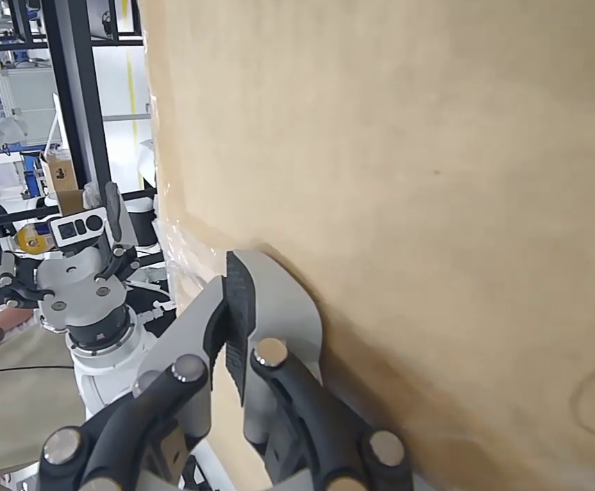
Question: What's the as-the-crow-flies distance from the plain brown cardboard box seen at <431, 171> to the point at <400, 321>?
Answer: That's roughly 1.3 inches.

Question: Looking at this photo, is the point at <13, 434> farther from the camera than the plain brown cardboard box seen at <431, 171>? Yes or no?
Answer: yes

Question: Tell which is farther away: the point at <113, 440> or the point at <400, 321>.
Answer: My answer is the point at <400, 321>.

Question: Give the depth of the point at <350, 135> relative to the camera.
Answer: Looks like 3.0 inches.

